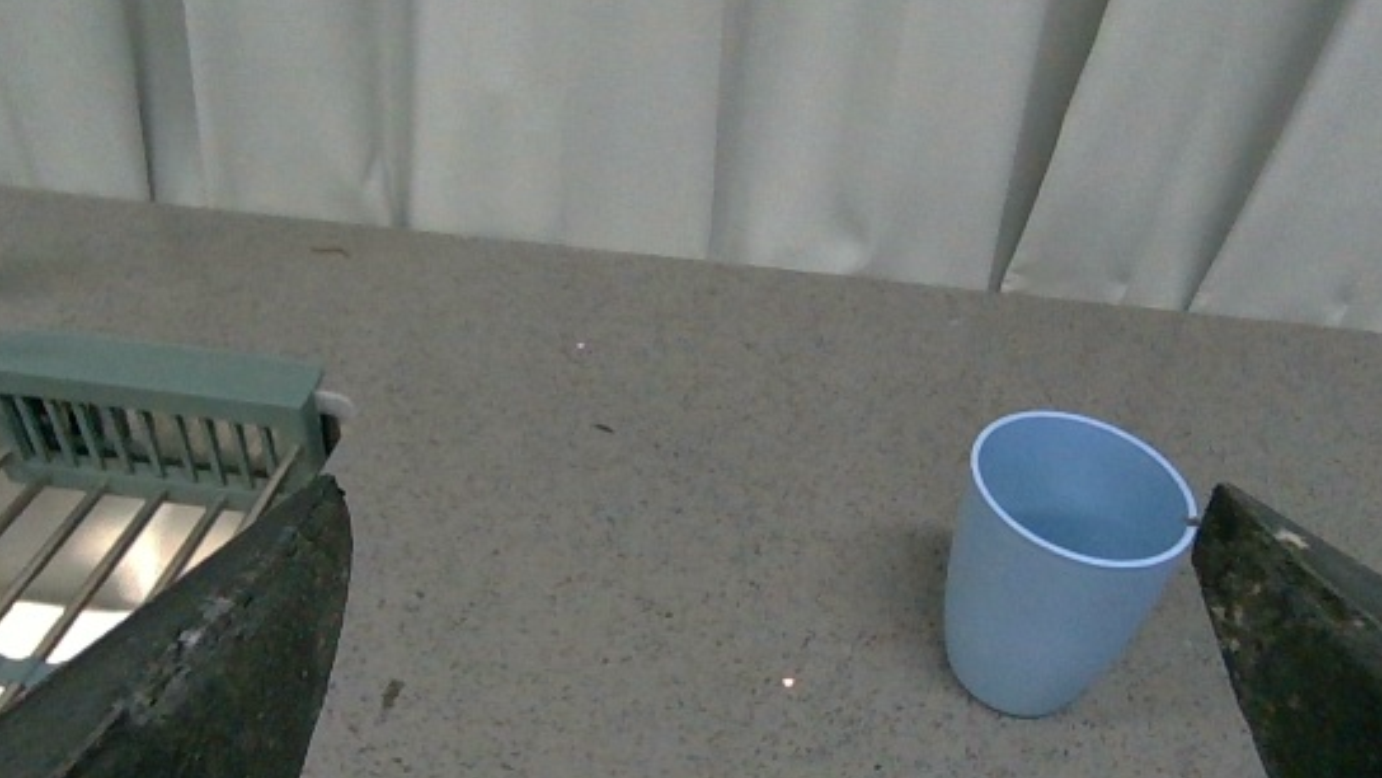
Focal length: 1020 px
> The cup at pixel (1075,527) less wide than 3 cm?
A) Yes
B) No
B
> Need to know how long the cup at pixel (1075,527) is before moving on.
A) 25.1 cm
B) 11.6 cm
B
